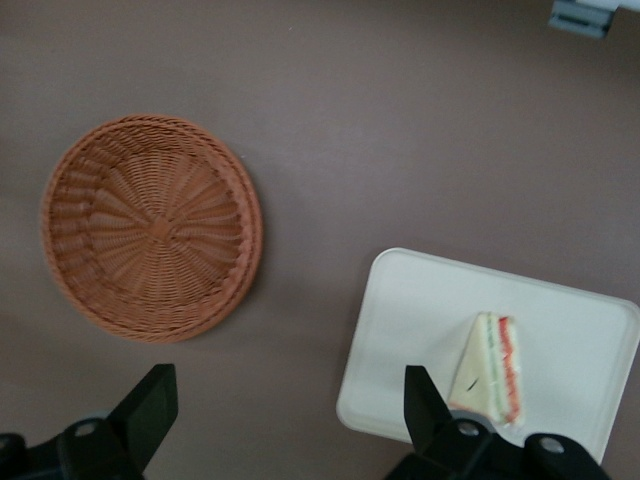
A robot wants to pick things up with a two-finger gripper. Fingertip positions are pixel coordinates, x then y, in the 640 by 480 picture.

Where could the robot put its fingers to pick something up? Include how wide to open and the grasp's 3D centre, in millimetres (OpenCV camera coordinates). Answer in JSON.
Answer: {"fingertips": [[469, 419], [532, 388]], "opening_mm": 84, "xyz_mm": [218, 194, 472]}

